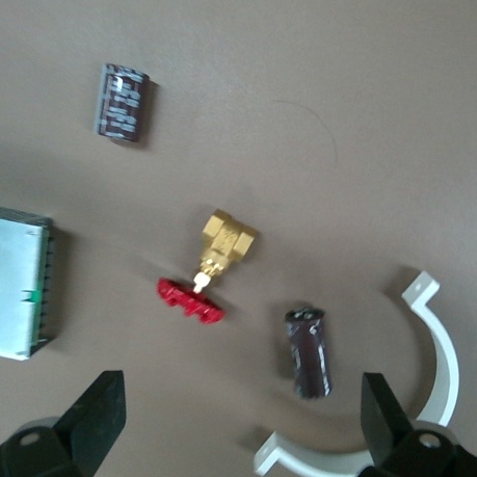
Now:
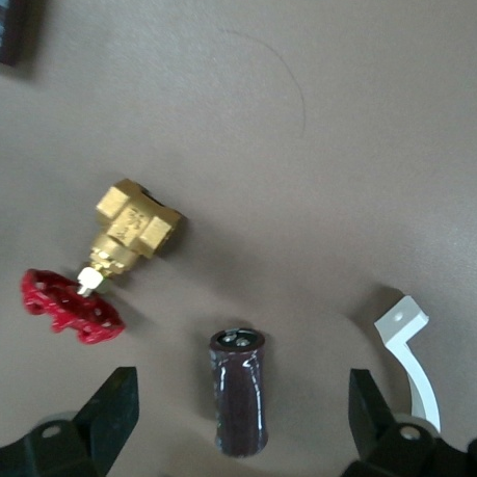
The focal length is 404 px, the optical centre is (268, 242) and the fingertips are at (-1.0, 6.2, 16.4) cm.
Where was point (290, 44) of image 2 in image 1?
[321, 105]
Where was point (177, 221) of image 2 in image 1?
[255, 235]
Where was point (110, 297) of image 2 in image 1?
[211, 294]
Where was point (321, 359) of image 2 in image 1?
[365, 324]
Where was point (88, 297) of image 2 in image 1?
[200, 293]
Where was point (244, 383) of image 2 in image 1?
[311, 345]
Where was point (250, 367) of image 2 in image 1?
[316, 332]
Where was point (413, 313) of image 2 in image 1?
[428, 282]
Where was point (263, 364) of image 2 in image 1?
[324, 330]
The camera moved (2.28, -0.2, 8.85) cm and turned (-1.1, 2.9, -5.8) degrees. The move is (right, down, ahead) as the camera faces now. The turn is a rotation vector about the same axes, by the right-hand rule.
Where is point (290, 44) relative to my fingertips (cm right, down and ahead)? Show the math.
Match in image 1: (321, 105)
Lens distortion: small
Corrected for the turn = (321, 105) rotated by (1.1, -2.9, 5.8) degrees = (315, 102)
Disparity in y = 102 − 44 = 58 px
Pixels from centre = 102 − 242 = -140 px
Depth = (focal length × move down − pixels from centre × move ahead) / disparity = (404 × (-0.2) − (-140) × 8.85) / 58 = (-80.8 − (-1239)) / 58 = 1158.2 / 58 = 20.0 cm
Right of the camera = (x − centre x) × depth / focal length = (290 − 268) × 20.0 / 404 = 1.1 cm
Down from the camera = (y − centre y) × depth / focal length = (44 − 242) × 20.0 / 404 = -9.8 cm
Offset = (right, down, depth) − fingertips = (1.1, -9.8, 20.0) − (-1.0, 6.2, 16.4) = (2.1, -16.0, 3.6) cm
If I closed now, would that point be between the fingertips? no
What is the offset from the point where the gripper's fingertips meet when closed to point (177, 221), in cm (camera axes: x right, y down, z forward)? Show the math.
Match in image 1: (255, 235)
Lens distortion: small
Corrected for the turn = (255, 235) rotated by (1.1, -2.9, 5.8) degrees = (236, 225)
Disparity in x = 236 − 177 = 59 px
Pixels from centre = 236 − 268 = -32 px
Depth = (focal length × move right − pixels from centre × move ahead) / disparity = (404 × 2.28 − (-32) × 8.85) / 59 = (921.12 − (-283.2)) / 59 = 1204.32 / 59 = 20.4 cm
Right of the camera = (x − centre x) × depth / focal length = (177 − 268) × 20.4 / 404 = -4.6 cm
Down from the camera = (y − centre y) × depth / focal length = (221 − 242) × 20.4 / 404 = -1.1 cm
Offset = (right, down, depth) − fingertips = (-4.6, -1.1, 20.4) − (-1.0, 6.2, 16.4) = (-3.6, -7.3, 4.0) cm
If I closed now, would that point be between the fingertips? no
